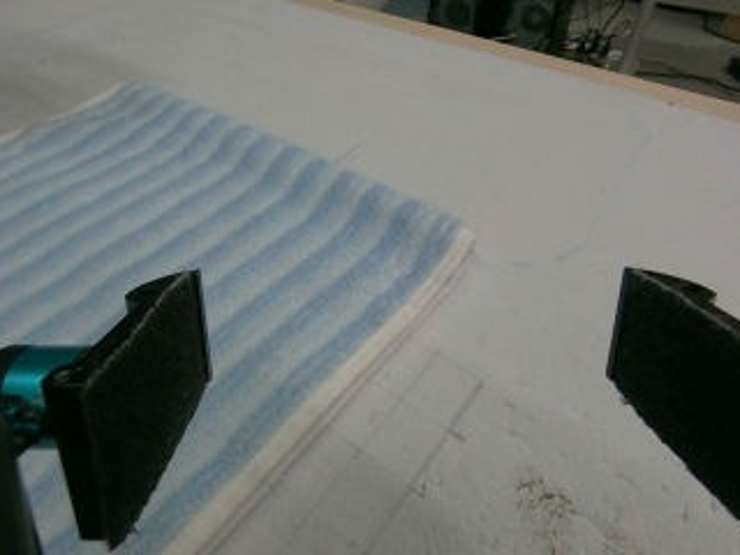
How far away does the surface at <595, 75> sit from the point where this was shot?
about 37.5 cm
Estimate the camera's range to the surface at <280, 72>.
about 36.2 cm
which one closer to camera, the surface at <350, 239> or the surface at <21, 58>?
the surface at <350, 239>
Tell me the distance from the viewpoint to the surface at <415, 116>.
about 31.7 cm
